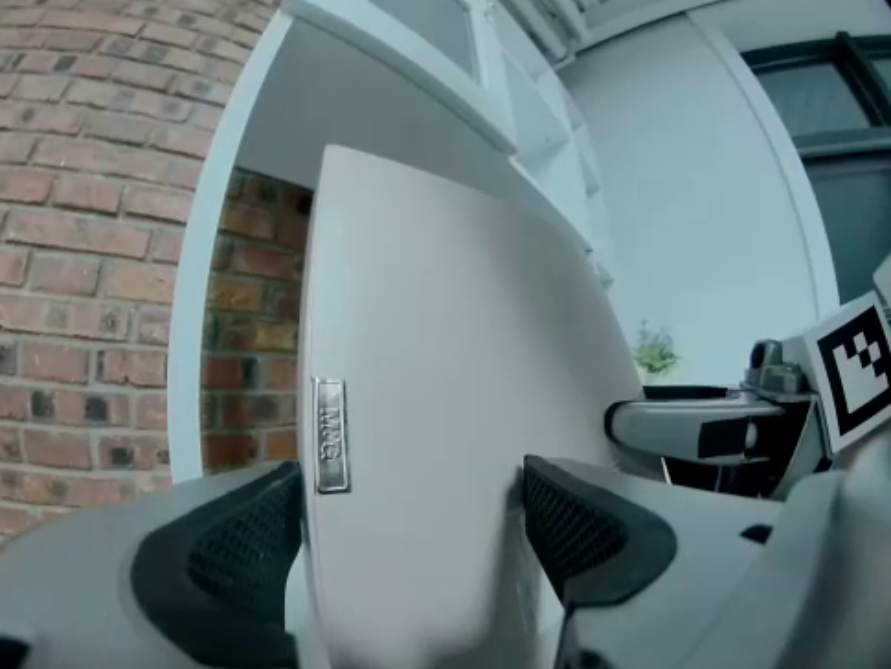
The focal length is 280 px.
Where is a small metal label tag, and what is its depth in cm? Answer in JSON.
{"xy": [333, 438], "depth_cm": 7.1}
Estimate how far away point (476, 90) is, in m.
0.257
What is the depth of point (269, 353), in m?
0.406
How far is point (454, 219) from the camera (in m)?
0.116
